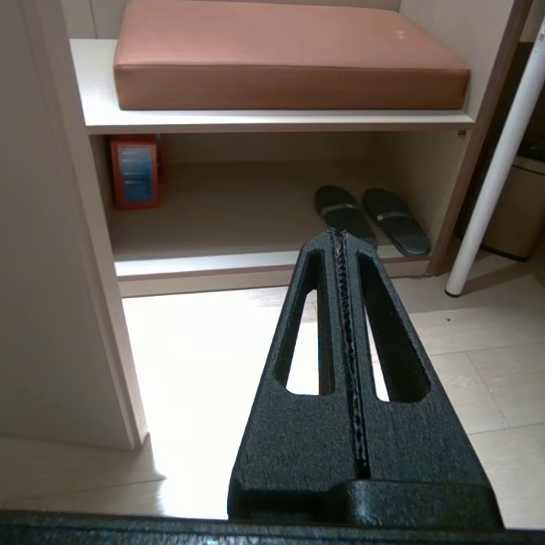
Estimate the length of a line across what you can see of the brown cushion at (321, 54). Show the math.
Actual size ~ 69.1 cm
Endpoints: (116, 54), (456, 54)
Apparent size = 456 - 116 = 340 px
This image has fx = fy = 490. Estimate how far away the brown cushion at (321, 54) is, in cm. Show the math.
Depth = focal length * actual size / apparent size = 490 * 69.1 / 340 = 99.6 cm
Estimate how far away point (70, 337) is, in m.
0.668
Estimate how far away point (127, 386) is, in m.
0.746
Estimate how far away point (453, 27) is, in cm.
104.9
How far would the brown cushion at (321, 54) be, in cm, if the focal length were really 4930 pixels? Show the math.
Depth = focal length * actual size / apparent size = 4930 * 69.1 / 340 = 1002.0 cm
